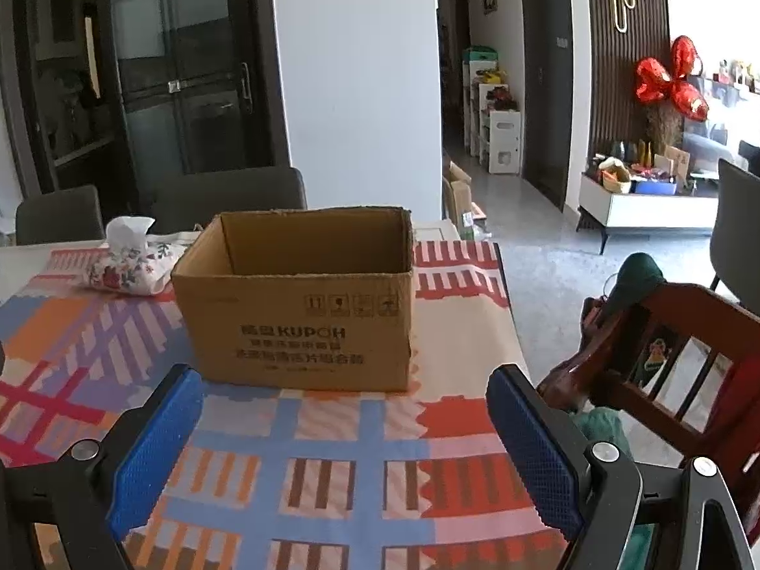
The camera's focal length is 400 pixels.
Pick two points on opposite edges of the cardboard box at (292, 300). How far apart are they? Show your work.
True size ~ 20.1 cm
Opposite edges: (292, 211), (292, 387)
Size in pixels = 387 - 211 = 176 px
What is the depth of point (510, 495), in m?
0.271
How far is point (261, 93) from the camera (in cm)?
149.1
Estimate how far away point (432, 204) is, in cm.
158.3
